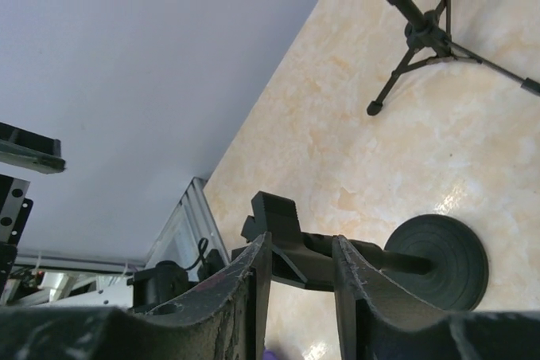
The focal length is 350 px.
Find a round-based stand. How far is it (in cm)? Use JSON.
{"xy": [431, 236], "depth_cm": 34.9}
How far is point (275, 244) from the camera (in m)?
0.180
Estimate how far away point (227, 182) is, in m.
0.681
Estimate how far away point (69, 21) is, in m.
0.508
